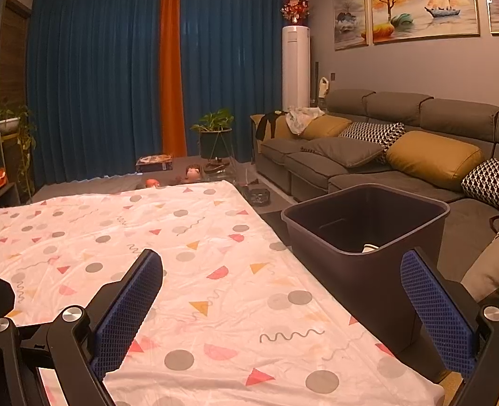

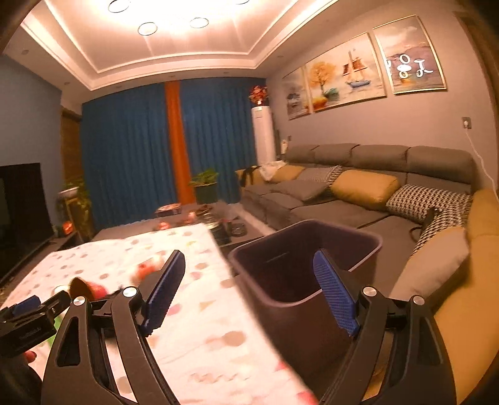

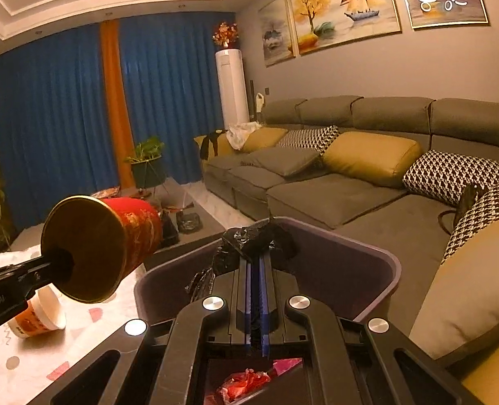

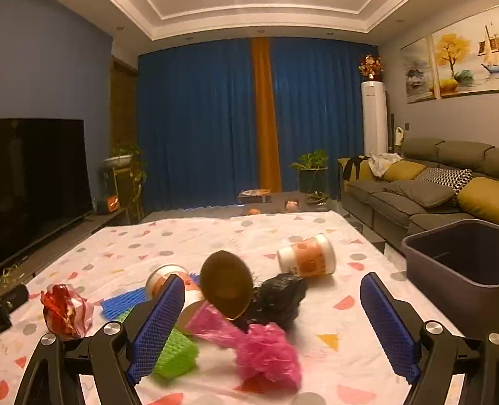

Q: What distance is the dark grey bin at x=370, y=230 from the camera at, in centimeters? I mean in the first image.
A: The dark grey bin at x=370, y=230 sits about 61 centimeters away.
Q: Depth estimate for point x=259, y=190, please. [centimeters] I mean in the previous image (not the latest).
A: It's roughly 165 centimeters from the lens.
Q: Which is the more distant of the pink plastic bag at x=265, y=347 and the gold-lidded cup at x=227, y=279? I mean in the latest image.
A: The gold-lidded cup, I'd say.
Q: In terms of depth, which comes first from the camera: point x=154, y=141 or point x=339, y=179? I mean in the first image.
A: Looks like point x=339, y=179.
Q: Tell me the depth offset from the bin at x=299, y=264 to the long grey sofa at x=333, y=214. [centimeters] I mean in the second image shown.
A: I'd say 91 centimeters.
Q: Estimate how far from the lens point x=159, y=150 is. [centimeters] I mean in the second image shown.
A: Somewhere near 301 centimeters.
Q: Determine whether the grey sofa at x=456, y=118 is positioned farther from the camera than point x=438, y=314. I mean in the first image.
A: yes
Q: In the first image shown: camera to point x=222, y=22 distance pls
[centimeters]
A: I'd estimate 307 centimeters.
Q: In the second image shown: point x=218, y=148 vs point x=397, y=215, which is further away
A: Point x=218, y=148 is further away.
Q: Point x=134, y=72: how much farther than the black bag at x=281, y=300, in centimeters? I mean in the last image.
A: 281 centimeters farther.
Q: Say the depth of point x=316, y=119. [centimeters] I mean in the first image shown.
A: Looks like 276 centimeters.
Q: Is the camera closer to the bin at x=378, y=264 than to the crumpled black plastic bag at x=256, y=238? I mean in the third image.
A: no
